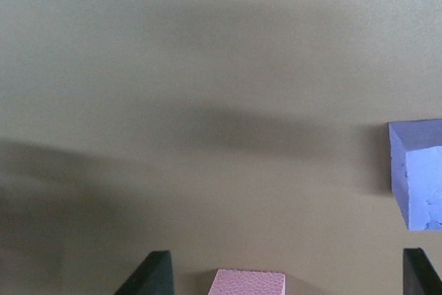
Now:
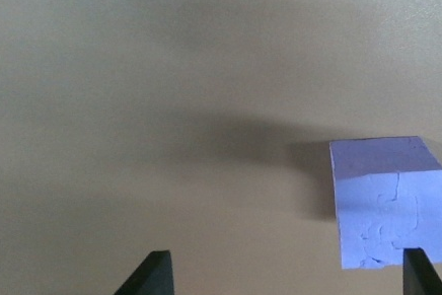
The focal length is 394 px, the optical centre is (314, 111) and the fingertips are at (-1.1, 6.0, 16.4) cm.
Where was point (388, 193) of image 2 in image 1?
out of view
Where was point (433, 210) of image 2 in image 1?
out of view
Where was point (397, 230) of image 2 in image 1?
out of view
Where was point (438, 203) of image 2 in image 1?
out of view
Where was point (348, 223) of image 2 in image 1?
[415, 190]
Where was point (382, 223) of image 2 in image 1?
out of view
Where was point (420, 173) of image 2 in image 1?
out of view
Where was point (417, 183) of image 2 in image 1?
out of view
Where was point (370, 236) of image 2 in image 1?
[434, 202]
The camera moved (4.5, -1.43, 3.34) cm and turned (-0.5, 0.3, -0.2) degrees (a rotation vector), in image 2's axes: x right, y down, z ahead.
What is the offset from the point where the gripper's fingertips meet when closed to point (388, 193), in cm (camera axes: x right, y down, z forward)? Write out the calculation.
Same point in image 1: out of view, so can't triangulate
Depth by eye ≈ 21.8 cm
Right of the camera = (x − centre x) × depth ÷ focal length = (388 − 314) × 21.8 ÷ 394 = 4.1 cm
Down from the camera = (y − centre y) × depth ÷ focal length = (193 − 111) × 21.8 ÷ 394 = 4.5 cm
Offset = (right, down, depth) − fingertips = (4.1, 4.5, 21.8) − (-1.1, 6.0, 16.4) = (5.2, -1.5, 5.4) cm
Is that point where the fingertips would close? no
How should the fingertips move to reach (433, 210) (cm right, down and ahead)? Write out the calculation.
Same point in image 1: out of view, so can't triangulate
Depth by eye ≈ 21.9 cm
Right of the camera = (x − centre x) × depth ÷ focal length = (433 − 314) × 21.9 ÷ 394 = 6.6 cm
Down from the camera = (y − centre y) × depth ÷ focal length = (210 − 111) × 21.9 ÷ 394 = 5.5 cm
Offset = (right, down, depth) − fingertips = (6.6, 5.5, 21.9) − (-1.1, 6.0, 16.4) = (7.7, -0.5, 5.5) cm
Is that point where the fingertips would close? no
